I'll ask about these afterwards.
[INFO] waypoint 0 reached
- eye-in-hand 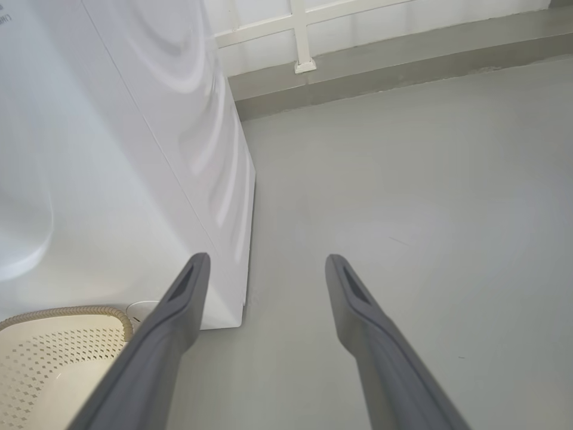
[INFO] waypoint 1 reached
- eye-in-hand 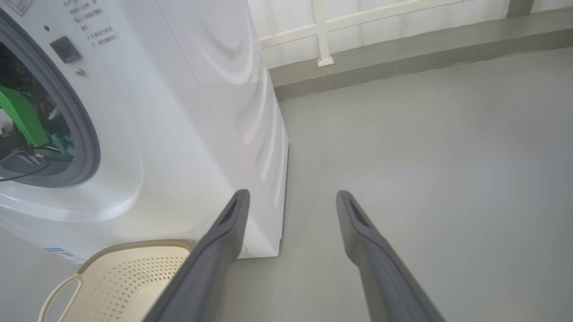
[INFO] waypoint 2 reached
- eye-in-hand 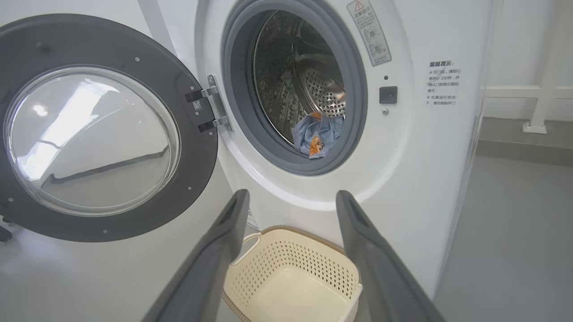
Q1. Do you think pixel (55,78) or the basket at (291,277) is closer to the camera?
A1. Pixel (55,78).

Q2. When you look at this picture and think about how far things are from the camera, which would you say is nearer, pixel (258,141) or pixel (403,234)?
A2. Pixel (403,234).

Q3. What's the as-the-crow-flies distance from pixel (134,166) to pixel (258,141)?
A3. Approximately 0.278 meters.

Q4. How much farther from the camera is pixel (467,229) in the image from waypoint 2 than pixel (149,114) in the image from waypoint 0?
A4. 0.348 meters.

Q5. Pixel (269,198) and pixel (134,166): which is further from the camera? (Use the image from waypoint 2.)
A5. Pixel (269,198).

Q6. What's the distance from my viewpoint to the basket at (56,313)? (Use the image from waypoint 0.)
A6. Approximately 0.402 meters.

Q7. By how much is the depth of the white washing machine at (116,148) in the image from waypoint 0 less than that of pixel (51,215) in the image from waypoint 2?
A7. 0.191 meters.

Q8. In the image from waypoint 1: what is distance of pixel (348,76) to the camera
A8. Approximately 0.972 meters.

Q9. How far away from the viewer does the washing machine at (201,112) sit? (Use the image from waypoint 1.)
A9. Approximately 0.264 meters.

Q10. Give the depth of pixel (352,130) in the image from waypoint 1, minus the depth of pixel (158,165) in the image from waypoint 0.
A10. 0.501 meters.

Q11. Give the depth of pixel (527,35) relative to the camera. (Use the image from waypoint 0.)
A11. Approximately 0.969 meters.

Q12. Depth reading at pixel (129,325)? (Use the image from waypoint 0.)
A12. Approximately 0.370 meters.

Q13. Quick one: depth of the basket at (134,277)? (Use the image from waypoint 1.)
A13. Approximately 0.520 meters.

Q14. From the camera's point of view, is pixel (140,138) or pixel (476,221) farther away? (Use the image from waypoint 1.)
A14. Pixel (476,221).

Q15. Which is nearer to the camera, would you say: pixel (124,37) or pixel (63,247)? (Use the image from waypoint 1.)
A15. Pixel (124,37).

